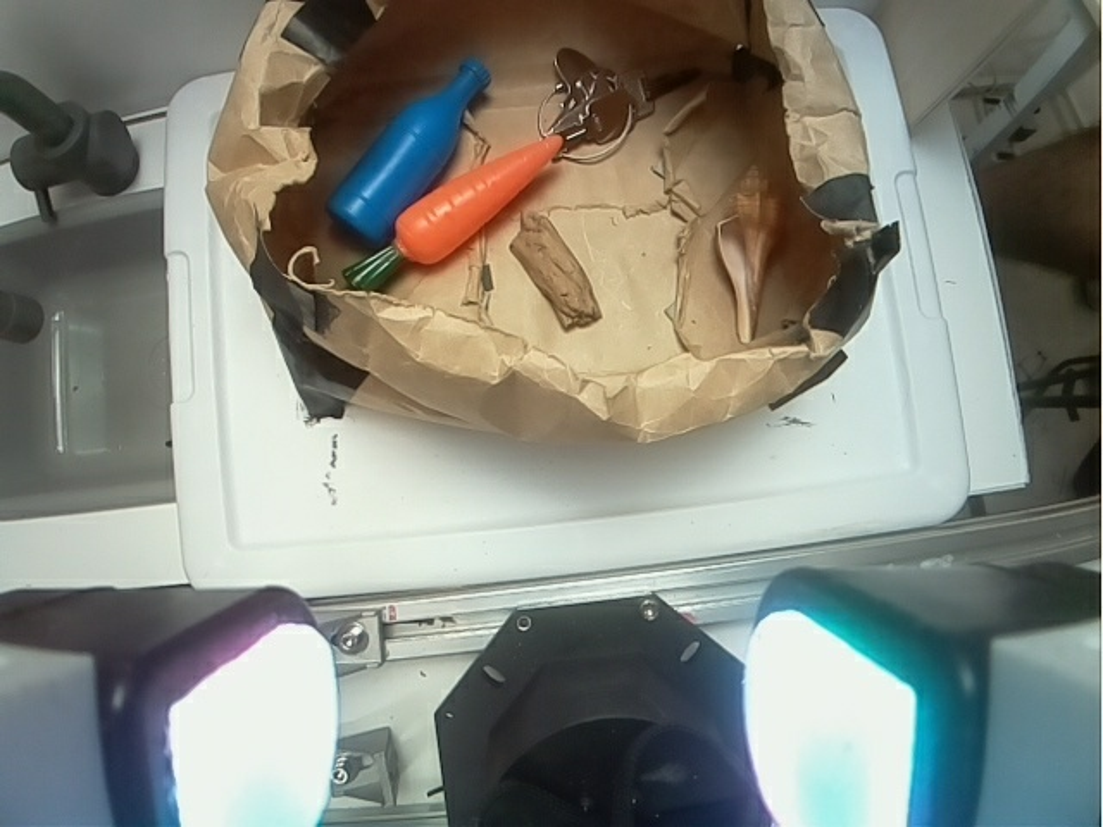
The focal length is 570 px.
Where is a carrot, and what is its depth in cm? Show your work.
Position in the image: (478, 197)
Edges: (402, 252), (557, 135)
Size in the image = sqrt((557 - 402)**2 + (252 - 135)**2) = 194 px
Physical size ~ 9.9 cm
Distance = focal length * physical size / size in the image = 570 * 9.9 / 194 = 29.1 cm
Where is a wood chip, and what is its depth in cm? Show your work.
Position in the image: (555, 269)
Edges: (520, 222), (590, 322)
Size in the image = sqrt((590 - 520)**2 + (322 - 222)**2) = 122 px
Physical size ~ 6.5 cm
Distance = focal length * physical size / size in the image = 570 * 6.5 / 122 = 30.4 cm
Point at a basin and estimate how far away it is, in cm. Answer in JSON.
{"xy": [87, 379], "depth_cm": 30.2}
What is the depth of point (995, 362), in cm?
29.6
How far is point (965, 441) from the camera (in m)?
0.292
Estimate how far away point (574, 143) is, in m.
0.301
